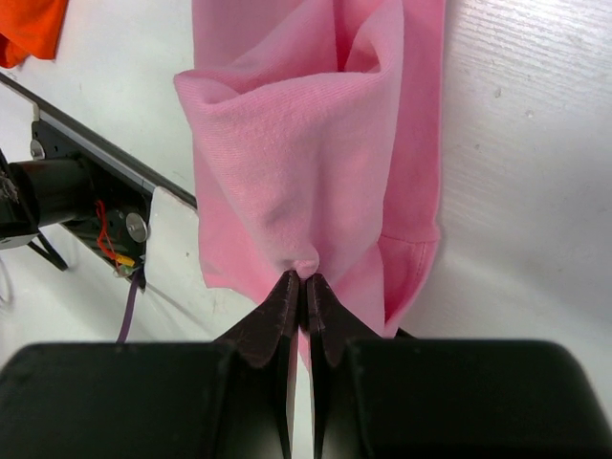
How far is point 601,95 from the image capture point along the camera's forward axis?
16.1 centimetres

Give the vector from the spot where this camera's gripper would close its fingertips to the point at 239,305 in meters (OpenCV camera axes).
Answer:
(-0.053, 0.044, 0.168)

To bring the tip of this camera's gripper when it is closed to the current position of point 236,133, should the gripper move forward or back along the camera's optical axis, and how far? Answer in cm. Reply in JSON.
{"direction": "back", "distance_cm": 2.2}

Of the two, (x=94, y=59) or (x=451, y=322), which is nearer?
(x=451, y=322)

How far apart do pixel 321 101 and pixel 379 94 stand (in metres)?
0.022

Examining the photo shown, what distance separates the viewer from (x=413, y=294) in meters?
0.221

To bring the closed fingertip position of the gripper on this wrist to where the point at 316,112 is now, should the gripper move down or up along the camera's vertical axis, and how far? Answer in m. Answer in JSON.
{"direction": "up", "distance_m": 0.058}

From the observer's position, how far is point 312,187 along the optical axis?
0.133 m

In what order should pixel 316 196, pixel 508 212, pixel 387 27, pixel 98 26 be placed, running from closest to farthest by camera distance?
pixel 316 196 → pixel 387 27 → pixel 508 212 → pixel 98 26

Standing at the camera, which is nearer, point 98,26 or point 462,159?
point 462,159

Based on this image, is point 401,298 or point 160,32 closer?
point 401,298

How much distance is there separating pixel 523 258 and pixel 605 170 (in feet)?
0.177

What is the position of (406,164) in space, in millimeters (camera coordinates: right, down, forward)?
(57, -34, 205)

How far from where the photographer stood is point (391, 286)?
22.6 centimetres

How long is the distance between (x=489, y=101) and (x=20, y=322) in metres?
0.747

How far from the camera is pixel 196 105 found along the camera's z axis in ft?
0.436

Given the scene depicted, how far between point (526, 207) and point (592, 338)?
7.3 centimetres

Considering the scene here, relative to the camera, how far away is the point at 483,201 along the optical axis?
0.197 metres

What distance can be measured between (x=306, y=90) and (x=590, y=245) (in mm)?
156

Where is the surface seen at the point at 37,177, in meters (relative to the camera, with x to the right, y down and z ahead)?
(-0.236, -0.045, 0.332)

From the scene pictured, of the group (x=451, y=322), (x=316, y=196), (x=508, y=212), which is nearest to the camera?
(x=316, y=196)

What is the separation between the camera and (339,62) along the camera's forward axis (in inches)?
7.74

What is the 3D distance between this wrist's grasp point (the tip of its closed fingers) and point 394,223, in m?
0.090

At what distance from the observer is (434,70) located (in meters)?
0.189

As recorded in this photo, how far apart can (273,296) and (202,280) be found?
23.5 centimetres

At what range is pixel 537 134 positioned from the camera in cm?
17.6

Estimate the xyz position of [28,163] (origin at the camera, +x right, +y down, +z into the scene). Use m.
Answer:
(-0.248, -0.058, 0.337)
